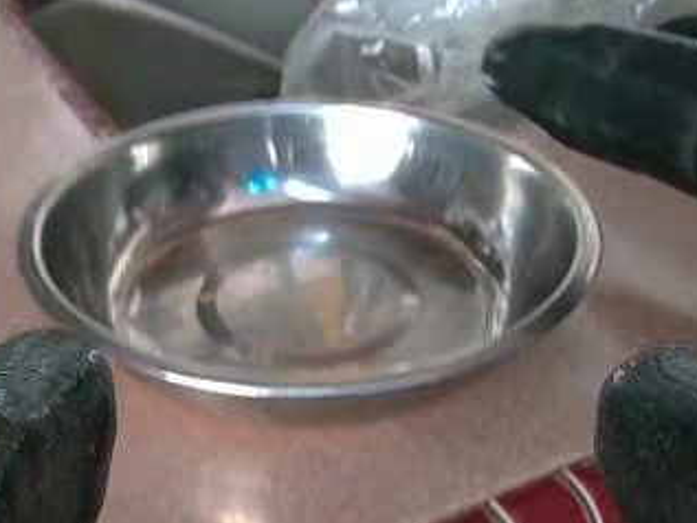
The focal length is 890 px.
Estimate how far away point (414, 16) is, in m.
0.536
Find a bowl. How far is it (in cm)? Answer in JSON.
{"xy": [260, 251], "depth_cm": 26.0}
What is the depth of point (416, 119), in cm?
27.0
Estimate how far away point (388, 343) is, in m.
0.225
